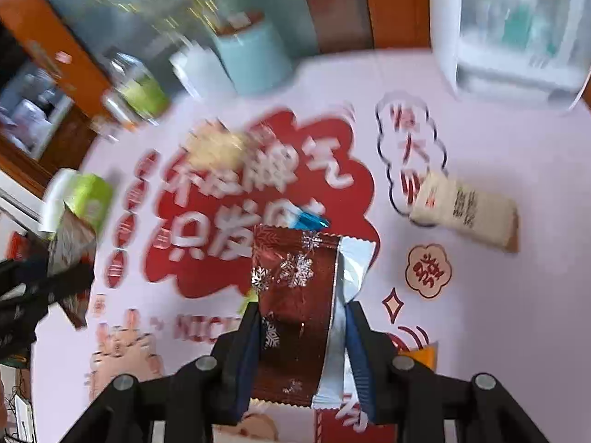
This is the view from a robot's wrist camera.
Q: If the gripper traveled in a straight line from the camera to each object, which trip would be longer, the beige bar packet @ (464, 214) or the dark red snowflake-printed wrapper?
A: the beige bar packet
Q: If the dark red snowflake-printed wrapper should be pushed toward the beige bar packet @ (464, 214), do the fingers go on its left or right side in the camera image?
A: left
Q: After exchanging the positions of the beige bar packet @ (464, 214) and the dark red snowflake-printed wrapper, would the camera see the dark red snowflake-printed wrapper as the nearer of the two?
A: no
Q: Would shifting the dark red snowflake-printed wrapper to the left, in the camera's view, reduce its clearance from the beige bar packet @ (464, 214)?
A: no
